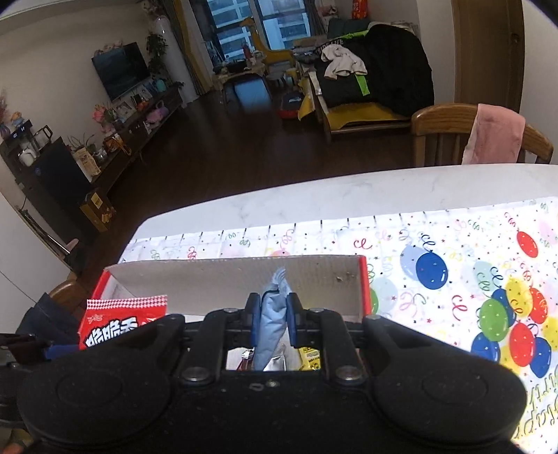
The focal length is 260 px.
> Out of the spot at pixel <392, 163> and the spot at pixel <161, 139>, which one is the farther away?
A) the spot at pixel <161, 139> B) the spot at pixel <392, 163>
A)
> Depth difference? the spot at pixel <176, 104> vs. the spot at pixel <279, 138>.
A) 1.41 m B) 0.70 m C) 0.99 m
A)
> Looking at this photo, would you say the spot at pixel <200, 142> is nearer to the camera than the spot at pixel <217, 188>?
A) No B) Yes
A)
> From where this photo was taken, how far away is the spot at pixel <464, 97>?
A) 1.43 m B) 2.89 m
A)
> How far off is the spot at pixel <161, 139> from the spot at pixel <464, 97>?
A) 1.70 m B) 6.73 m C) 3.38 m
C)
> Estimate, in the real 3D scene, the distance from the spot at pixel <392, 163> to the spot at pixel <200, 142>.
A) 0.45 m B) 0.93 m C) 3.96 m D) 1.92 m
D)
